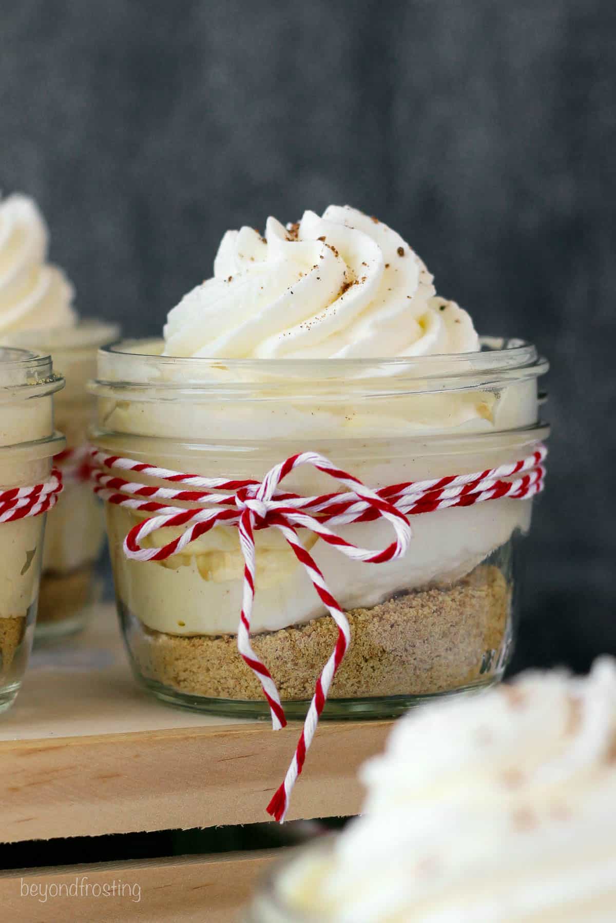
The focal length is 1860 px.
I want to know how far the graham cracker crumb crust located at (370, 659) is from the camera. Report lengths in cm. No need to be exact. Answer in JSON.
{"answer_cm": 29}
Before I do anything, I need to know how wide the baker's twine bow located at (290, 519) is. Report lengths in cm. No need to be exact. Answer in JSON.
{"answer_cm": 6}
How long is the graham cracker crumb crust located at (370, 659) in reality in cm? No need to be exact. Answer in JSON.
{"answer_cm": 6}
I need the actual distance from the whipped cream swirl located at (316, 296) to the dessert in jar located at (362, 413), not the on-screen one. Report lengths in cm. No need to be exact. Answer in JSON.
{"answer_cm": 2}
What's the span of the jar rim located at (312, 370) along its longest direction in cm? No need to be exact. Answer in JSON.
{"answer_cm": 7}
